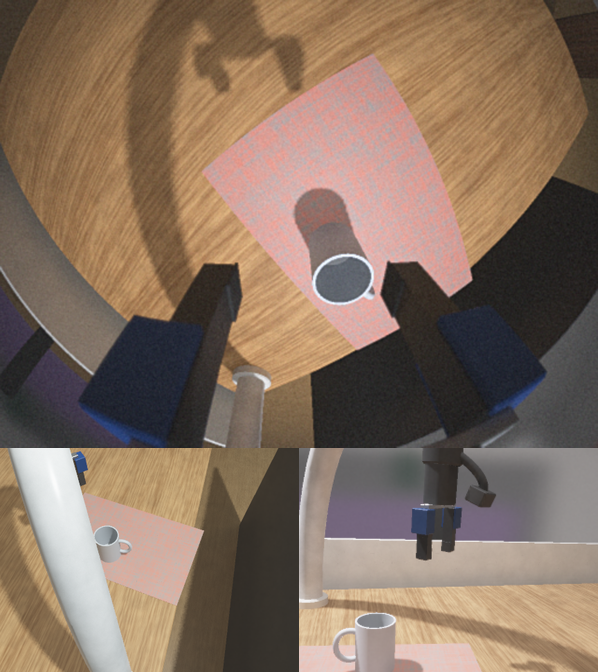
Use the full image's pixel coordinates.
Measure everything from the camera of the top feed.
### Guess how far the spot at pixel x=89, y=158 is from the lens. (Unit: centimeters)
27.2 centimeters

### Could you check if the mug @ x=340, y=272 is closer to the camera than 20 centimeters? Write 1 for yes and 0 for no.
0

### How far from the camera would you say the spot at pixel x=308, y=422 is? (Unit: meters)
1.882 meters

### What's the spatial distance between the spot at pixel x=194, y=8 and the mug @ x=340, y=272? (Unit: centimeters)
43.2 centimeters

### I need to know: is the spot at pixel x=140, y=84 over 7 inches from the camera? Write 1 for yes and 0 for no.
1

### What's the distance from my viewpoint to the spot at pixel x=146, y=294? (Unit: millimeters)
372 millimeters

